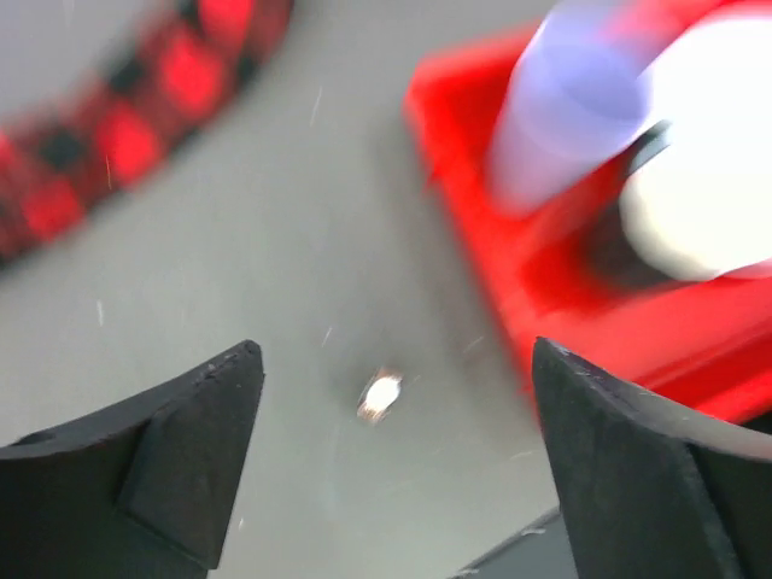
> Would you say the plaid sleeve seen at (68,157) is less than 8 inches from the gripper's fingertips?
no
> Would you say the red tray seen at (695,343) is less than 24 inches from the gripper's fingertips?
yes
